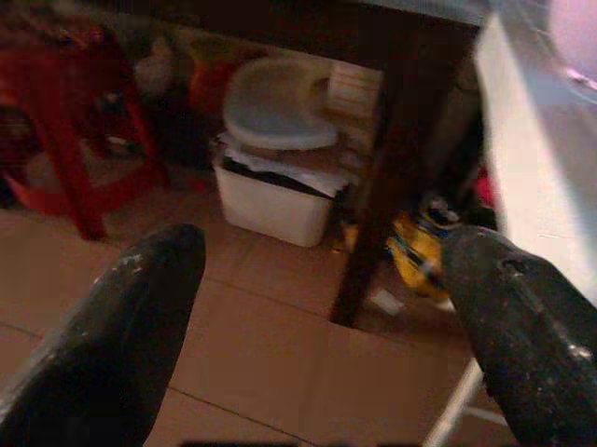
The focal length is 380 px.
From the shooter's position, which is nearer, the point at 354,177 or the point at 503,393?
the point at 503,393

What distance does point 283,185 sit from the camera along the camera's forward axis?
91.3 cm

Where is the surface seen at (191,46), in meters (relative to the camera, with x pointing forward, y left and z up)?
(1.108, 0.323, 0.518)

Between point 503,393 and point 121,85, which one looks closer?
point 503,393

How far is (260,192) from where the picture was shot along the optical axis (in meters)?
0.945

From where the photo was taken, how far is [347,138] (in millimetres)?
1006

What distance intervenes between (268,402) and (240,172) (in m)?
0.524

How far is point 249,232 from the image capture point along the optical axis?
1085mm

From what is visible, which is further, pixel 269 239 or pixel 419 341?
pixel 269 239

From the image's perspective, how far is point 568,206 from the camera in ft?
0.473

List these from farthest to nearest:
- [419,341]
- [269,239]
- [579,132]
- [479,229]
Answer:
[269,239], [419,341], [579,132], [479,229]

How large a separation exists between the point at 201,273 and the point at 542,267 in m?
0.079

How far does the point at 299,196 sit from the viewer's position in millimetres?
915

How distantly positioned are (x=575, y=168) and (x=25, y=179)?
4.039 feet

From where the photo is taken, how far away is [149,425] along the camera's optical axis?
72mm

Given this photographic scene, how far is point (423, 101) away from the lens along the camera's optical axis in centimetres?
50.3

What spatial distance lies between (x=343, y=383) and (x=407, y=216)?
1.390 feet

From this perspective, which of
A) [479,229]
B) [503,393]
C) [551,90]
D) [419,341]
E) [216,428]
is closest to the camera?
[503,393]

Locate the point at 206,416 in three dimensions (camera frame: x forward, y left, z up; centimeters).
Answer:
(76.0, 19.2, -39.3)

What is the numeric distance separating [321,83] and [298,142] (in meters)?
0.299

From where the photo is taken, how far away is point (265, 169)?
90.4 cm

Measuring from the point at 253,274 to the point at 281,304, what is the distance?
11.4 cm

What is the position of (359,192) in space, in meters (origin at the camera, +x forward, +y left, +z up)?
(0.931, -0.142, 0.074)
